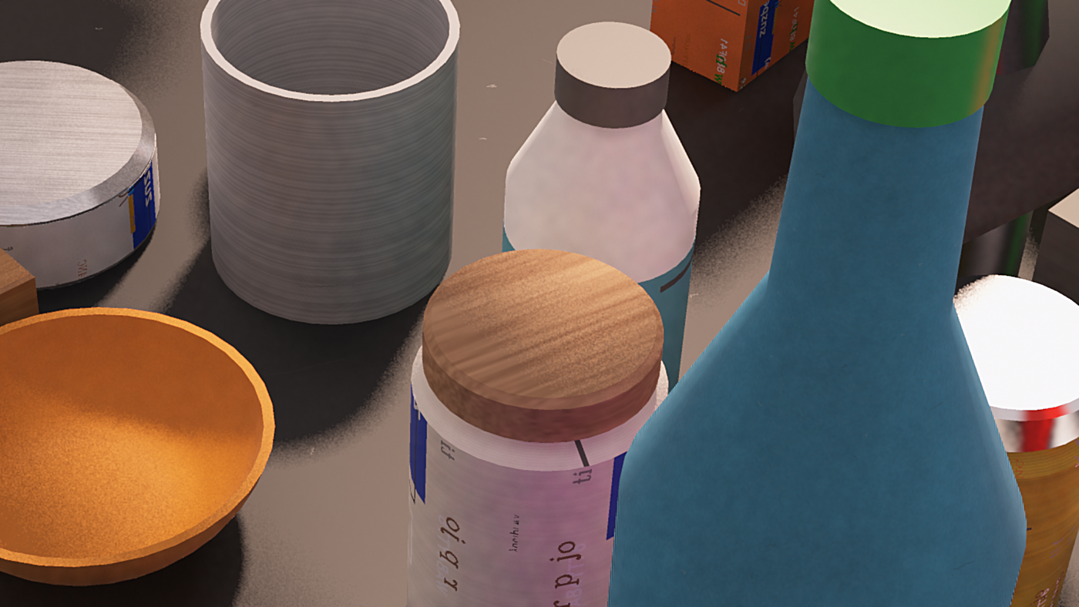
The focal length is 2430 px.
Depth to the bowl at (121, 443), please.
Answer: 0.715 m
So how far is the bowl at (121, 443) from the jar at (526, 429)?
Answer: 0.176 m
Give the 3D distance separating the surface at (99, 112) and the surface at (1061, 72).
Answer: 0.310 m
Quick one: depth of the jar at (526, 429)?
Answer: 0.586 m
Along the optical axis, what's the offset from the surface at (710, 518) to the surface at (99, 112)?
Answer: 0.357 m
